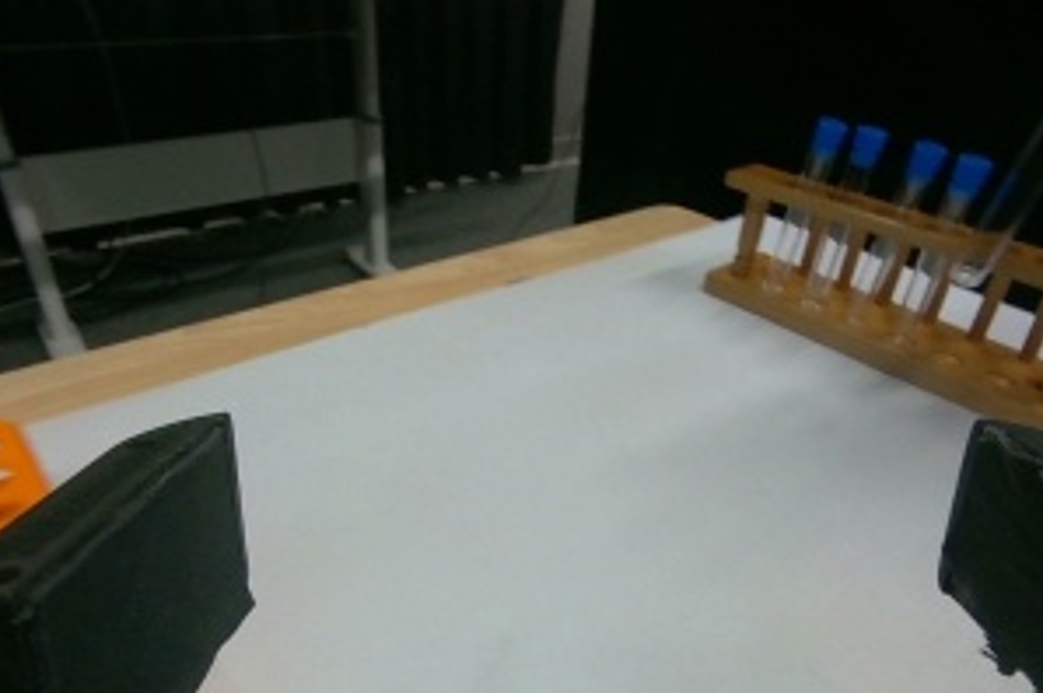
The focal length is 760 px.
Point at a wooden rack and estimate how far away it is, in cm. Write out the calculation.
Position in the image: (992, 376)
Opposite edges: (904, 375), (949, 224)
Size in the image = sqrt((949 - 904)^2 + (375 - 224)^2) = 158 px
Actual size ≈ 8.8 cm
Distance from the camera = focal length * actual size / size in the image = 760 * 8.8 / 158 = 42.3 cm
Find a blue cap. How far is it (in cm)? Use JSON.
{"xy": [869, 138], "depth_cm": 44.2}
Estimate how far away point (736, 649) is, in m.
0.28
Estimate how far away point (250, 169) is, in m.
1.71
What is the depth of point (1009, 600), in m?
0.08
